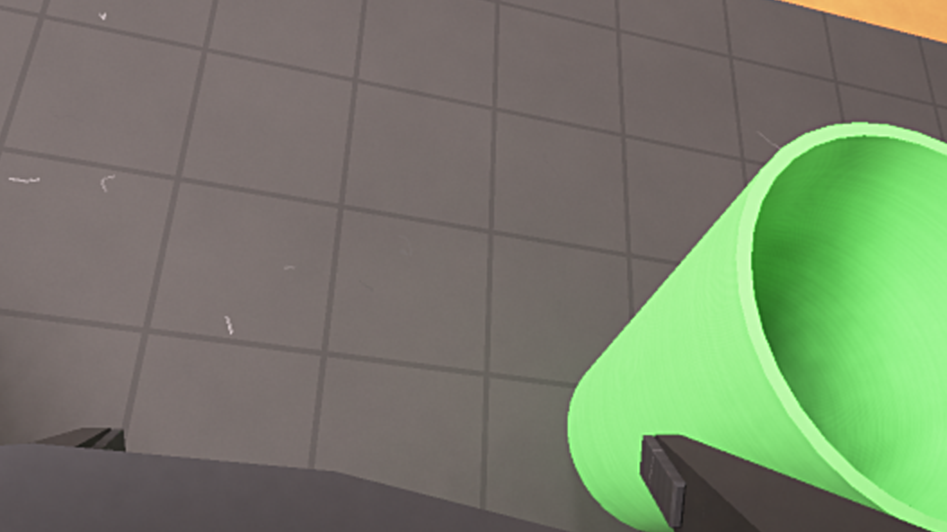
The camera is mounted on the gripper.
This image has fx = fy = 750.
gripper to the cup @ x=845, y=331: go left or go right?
Right
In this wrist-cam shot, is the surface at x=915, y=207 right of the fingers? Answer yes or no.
Yes
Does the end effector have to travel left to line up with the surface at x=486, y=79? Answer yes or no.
No
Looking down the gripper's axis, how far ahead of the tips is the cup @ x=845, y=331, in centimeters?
8.4 cm
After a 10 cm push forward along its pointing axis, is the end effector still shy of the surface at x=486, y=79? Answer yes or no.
Yes
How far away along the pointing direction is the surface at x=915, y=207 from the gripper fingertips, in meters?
0.061 m
